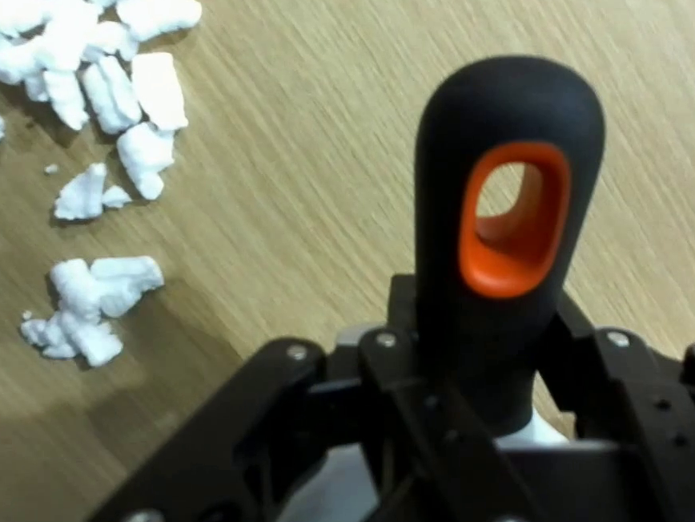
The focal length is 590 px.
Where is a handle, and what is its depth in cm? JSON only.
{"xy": [512, 111], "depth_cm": 9.6}
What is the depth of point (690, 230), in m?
0.297
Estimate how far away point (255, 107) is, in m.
0.264
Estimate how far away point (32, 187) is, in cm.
27.1
